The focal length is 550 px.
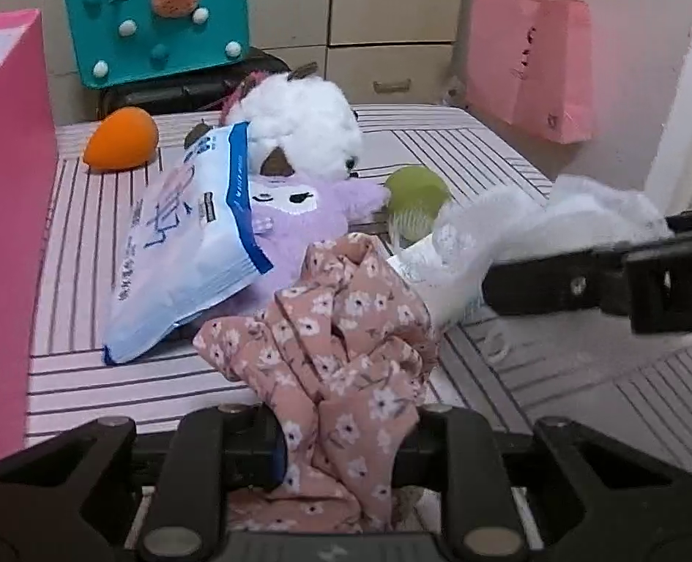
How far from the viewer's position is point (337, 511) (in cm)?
10.9

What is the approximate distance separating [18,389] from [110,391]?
3.8cm

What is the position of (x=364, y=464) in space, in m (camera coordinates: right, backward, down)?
(0.004, -0.108, 0.038)

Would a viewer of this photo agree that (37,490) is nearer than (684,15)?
Yes

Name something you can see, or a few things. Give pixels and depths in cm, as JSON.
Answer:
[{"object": "striped bed", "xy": [579, 390], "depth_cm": 22.6}, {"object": "floral cloth", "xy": [339, 360], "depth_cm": 12.5}]

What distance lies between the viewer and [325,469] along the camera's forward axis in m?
0.113

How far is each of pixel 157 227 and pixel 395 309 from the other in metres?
0.155

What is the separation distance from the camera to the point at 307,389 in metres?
0.120

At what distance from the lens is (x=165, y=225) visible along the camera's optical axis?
0.242 meters

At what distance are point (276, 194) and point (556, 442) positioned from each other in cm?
20.3

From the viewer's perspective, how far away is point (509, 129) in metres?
1.108

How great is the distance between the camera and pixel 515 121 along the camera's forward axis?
100.0 centimetres

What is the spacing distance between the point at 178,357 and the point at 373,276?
11.8 centimetres

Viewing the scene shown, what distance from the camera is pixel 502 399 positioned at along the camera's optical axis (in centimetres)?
22.0

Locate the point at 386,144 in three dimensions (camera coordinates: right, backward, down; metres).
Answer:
(0.031, -0.409, -0.104)

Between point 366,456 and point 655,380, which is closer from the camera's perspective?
point 366,456

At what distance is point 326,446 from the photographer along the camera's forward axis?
112 millimetres
